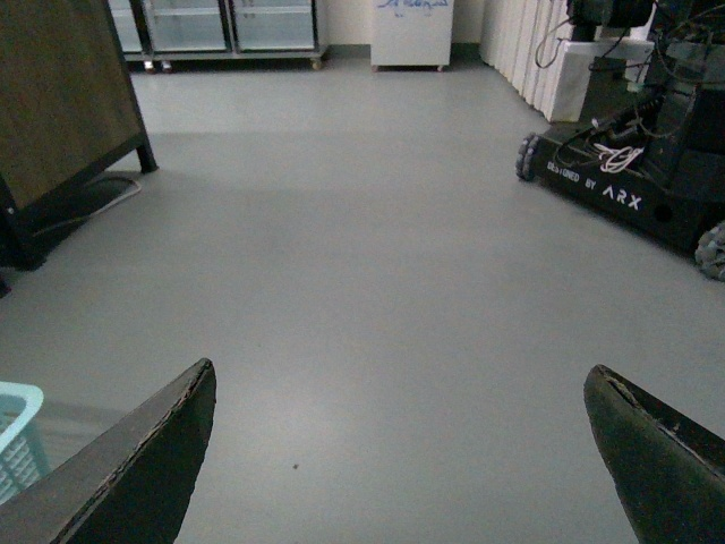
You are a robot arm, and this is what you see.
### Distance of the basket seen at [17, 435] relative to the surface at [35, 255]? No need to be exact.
78 centimeters.

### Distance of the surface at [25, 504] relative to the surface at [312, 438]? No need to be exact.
64 centimeters.

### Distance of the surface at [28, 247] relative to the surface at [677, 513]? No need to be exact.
127 centimeters.

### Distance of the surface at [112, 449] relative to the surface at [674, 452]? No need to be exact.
9 centimeters.

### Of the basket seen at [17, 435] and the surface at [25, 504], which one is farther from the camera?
The basket seen at [17, 435].

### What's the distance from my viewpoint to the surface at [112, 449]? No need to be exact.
7 centimeters.

